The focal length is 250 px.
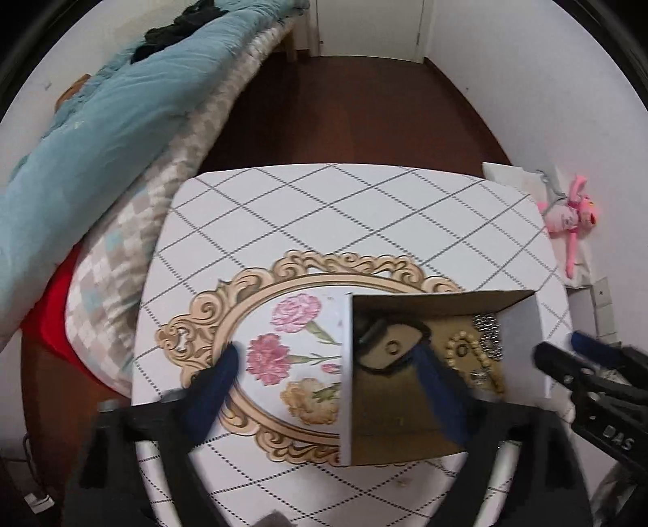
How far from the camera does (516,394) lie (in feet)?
0.560

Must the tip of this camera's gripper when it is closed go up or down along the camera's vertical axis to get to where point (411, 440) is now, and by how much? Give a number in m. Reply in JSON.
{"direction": "down", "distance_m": 0.104}

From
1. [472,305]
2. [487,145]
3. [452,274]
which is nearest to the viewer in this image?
[472,305]

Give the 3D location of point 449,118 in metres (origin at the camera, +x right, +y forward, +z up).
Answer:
(0.687, 1.062, 0.877)

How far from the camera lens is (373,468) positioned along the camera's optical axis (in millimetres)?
177

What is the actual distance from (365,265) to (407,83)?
1.659 meters

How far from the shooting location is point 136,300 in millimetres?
274

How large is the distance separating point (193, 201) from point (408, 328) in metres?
0.308

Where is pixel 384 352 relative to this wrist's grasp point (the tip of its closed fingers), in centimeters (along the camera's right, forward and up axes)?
(5.4, 8.7, -3.6)

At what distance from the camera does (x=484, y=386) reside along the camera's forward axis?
0.197m

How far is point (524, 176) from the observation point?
595 millimetres

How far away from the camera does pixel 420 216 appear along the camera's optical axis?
27.5 cm

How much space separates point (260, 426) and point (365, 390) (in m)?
0.103

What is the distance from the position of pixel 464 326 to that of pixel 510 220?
0.183 meters

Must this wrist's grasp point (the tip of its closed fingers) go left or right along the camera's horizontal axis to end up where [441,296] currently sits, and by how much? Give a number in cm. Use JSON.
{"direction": "right", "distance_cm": 8.6}

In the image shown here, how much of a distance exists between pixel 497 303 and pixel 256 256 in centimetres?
24.7

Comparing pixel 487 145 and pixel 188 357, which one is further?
pixel 487 145

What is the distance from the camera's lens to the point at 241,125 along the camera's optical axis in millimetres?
1028

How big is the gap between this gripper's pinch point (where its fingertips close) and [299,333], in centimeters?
10.3

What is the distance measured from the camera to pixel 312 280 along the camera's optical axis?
0.813ft

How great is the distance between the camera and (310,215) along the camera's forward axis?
0.908 ft

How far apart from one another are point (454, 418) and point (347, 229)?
0.740 ft

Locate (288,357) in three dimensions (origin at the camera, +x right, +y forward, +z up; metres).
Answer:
(-0.035, 0.220, -0.076)

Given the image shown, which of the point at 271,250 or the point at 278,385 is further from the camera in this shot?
the point at 271,250

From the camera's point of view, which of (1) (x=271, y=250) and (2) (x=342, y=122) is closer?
(1) (x=271, y=250)

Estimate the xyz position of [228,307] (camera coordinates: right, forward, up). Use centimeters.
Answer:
(-10.0, 23.9, -3.3)

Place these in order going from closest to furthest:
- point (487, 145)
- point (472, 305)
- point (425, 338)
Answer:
1. point (472, 305)
2. point (425, 338)
3. point (487, 145)
